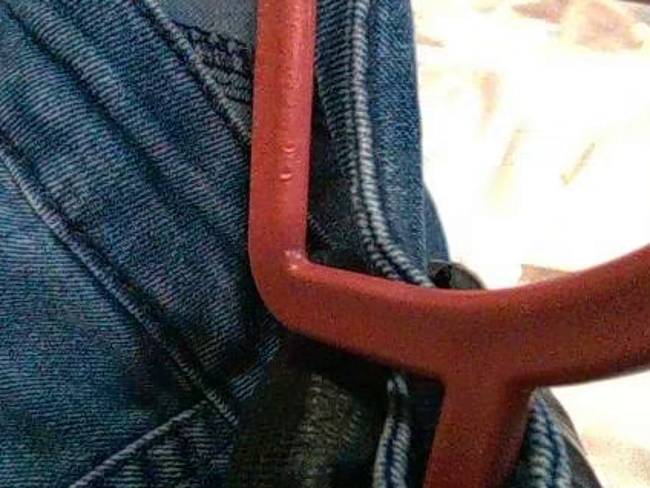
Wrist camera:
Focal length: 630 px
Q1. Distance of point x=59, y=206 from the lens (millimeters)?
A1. 86 millimeters

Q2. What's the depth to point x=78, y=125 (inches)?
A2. 3.4 inches

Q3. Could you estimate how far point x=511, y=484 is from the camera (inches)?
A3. 2.3 inches

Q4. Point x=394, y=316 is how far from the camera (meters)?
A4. 0.061 meters

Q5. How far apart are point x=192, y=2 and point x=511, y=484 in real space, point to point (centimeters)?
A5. 7.4 centimeters

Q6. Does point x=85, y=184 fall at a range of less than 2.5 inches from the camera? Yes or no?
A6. no

